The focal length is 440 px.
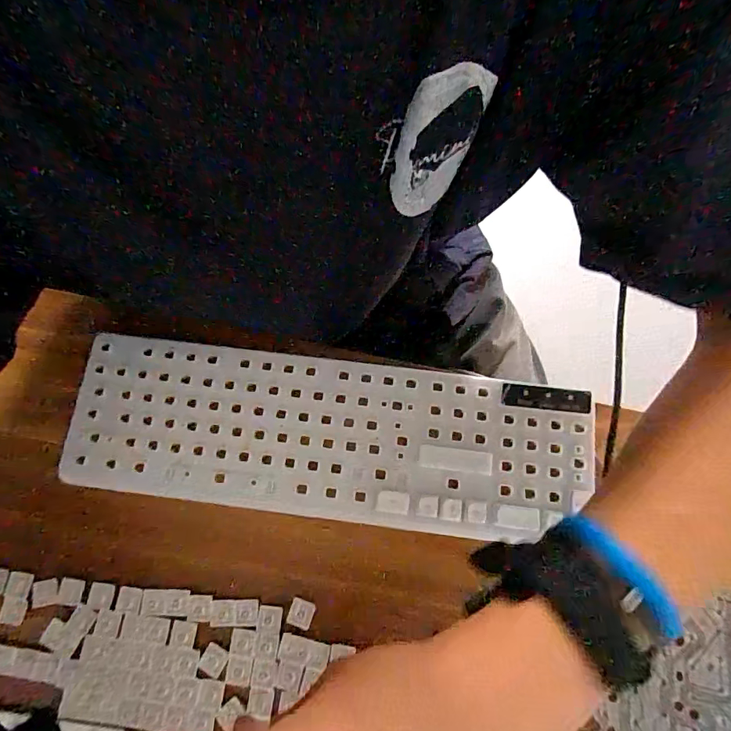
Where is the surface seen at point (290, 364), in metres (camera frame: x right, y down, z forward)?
(-0.064, -0.001, 0.376)

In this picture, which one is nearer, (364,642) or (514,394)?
(364,642)

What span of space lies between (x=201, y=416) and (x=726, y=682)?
43.5 centimetres

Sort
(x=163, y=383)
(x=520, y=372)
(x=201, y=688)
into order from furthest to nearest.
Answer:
(x=520, y=372) > (x=163, y=383) > (x=201, y=688)

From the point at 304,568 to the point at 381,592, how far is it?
64 millimetres

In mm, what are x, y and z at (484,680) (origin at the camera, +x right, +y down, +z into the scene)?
(48, 129, 180)

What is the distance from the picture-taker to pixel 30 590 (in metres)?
0.34

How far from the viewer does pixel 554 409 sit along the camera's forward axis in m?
0.36

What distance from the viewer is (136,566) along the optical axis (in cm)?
34.4

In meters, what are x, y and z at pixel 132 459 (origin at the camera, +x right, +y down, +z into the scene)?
(-0.190, 0.077, 0.358)

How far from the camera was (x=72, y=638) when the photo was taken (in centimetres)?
32.6

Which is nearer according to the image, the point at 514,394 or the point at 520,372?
the point at 514,394

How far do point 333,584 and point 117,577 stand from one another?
0.547 ft

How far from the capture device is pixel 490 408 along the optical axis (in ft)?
1.20

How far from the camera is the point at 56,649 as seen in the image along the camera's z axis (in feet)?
1.06

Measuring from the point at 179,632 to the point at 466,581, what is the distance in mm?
218

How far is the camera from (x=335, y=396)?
0.37 m

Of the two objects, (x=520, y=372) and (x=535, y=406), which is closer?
(x=535, y=406)

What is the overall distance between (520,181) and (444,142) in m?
0.11

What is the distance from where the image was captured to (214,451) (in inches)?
14.12

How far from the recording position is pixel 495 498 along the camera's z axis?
0.35m

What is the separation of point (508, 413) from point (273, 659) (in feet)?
0.85

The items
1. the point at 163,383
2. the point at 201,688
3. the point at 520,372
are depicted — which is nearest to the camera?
the point at 201,688
